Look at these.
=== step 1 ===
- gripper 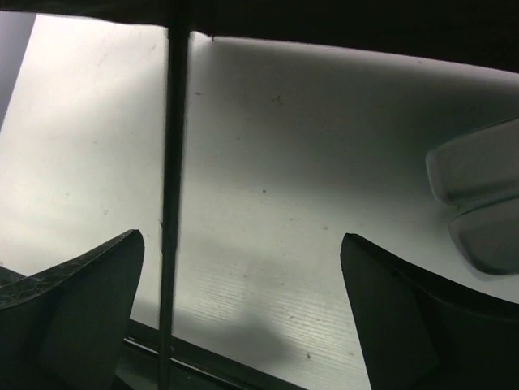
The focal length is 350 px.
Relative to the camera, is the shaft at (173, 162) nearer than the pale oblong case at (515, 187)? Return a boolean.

False

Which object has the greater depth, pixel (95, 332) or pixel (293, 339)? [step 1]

The more distant is pixel (293, 339).

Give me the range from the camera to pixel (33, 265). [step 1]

Roughly 55.8 centimeters from the viewpoint.

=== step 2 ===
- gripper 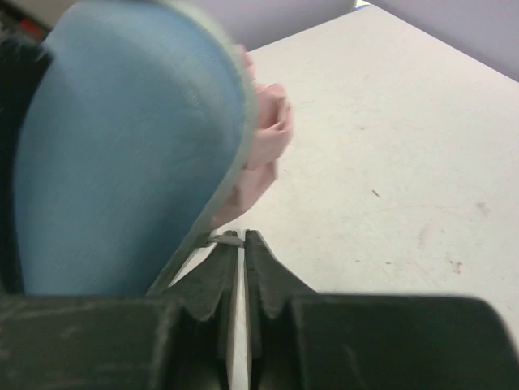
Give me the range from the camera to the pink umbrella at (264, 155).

10.9 centimeters, roughly.

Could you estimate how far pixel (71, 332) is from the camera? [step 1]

That's 8.6 centimeters.

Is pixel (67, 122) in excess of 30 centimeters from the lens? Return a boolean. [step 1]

True

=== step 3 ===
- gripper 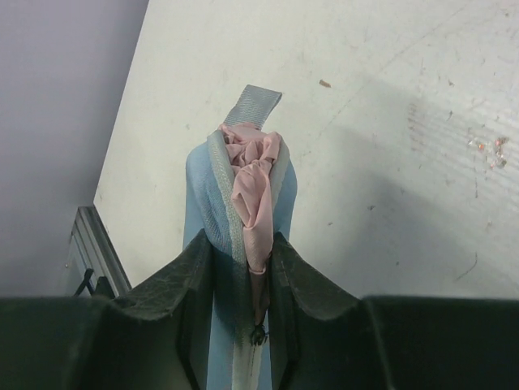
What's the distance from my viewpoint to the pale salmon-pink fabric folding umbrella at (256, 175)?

That's 12.9 centimeters.

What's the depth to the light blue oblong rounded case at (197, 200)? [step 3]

Its depth is about 13.8 centimeters.

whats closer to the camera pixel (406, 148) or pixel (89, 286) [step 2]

It looks like pixel (89, 286) is nearer.

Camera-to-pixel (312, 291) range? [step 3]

The depth is 8.3 centimeters.

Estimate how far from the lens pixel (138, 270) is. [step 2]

10.5 centimeters.

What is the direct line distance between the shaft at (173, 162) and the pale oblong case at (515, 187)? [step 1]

Just about 42.4 centimeters.

